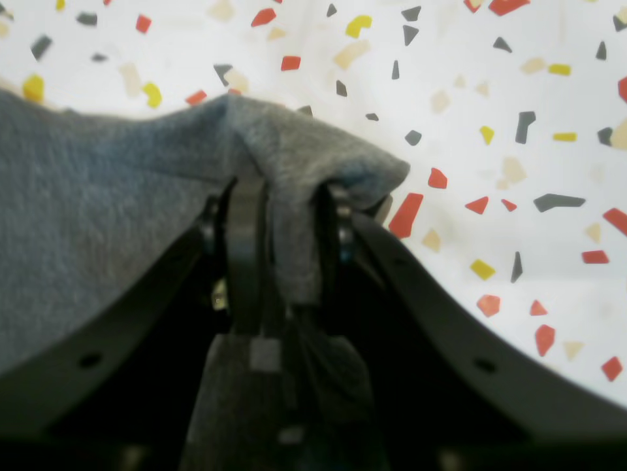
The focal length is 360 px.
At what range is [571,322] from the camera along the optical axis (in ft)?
0.50

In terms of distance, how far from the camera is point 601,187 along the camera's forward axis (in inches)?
6.30

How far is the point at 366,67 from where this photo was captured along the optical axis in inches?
6.48

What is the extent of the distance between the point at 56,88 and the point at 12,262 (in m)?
0.08

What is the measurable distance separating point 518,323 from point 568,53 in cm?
12.2

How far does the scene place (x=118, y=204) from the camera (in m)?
0.14

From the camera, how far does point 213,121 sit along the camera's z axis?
0.446 feet

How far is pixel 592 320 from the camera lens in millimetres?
153

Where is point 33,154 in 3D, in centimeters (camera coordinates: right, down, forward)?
(-11.4, -3.3, 13.7)

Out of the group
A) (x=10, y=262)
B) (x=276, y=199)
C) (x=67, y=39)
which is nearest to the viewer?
(x=276, y=199)

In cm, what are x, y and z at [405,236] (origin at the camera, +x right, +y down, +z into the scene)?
(3.9, 0.0, 15.6)

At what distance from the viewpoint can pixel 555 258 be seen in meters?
0.16

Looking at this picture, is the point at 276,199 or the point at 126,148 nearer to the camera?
the point at 276,199

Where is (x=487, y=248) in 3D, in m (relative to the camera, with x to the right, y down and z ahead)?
(0.072, 0.005, 0.156)

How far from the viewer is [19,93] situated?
0.16 meters

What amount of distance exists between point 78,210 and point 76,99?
60mm

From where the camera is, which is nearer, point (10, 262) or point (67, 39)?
point (10, 262)

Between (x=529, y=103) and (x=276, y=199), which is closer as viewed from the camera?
(x=276, y=199)

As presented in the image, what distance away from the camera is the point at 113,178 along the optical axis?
14.0cm

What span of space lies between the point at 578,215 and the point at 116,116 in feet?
0.67

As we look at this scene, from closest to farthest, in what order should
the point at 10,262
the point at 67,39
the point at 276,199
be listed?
1. the point at 276,199
2. the point at 10,262
3. the point at 67,39

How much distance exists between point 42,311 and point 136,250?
4.4 centimetres

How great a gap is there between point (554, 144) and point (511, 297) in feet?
0.23
